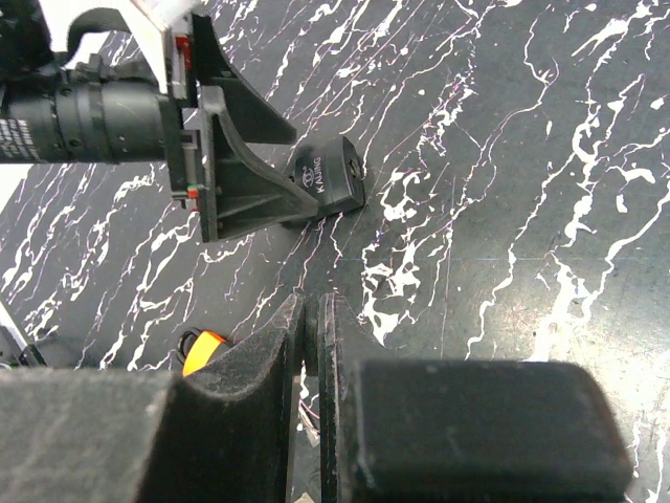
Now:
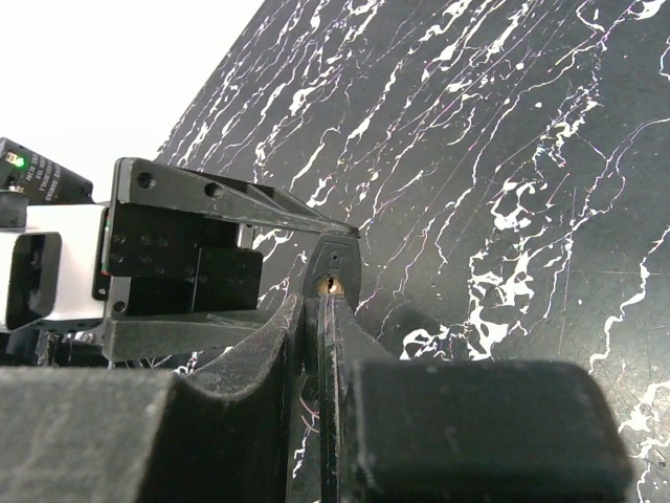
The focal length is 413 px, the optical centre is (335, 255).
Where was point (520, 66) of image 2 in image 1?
[405, 51]
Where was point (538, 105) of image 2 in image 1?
[421, 92]
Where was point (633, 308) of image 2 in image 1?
[503, 292]
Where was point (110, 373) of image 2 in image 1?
on the gripper
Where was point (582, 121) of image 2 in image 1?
[460, 109]
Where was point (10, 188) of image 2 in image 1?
out of view
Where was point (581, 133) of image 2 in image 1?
[459, 122]
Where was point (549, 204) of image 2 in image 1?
[431, 194]
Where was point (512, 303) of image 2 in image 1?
[401, 293]
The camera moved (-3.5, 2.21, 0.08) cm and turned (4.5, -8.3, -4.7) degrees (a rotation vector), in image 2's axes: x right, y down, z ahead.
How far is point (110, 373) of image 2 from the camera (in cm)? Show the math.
Match in image 1: it moves with the camera, so can't triangulate
Estimated depth ≈ 3.4 cm
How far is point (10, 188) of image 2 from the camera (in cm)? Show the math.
Match in image 1: out of view, so can't triangulate
Estimated depth ≈ 22.5 cm
